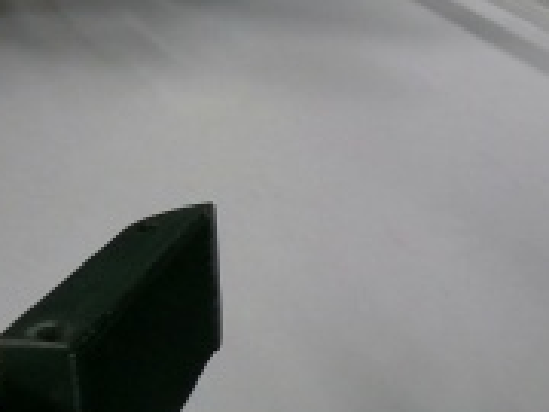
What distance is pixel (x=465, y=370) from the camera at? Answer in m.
0.150 metres.
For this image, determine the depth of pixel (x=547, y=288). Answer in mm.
156 millimetres.
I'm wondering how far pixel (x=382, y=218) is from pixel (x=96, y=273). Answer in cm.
11.7 centimetres.
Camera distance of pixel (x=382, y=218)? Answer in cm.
18.6 centimetres.
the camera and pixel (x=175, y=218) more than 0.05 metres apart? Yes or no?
Yes.
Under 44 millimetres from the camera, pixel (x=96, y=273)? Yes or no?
No.
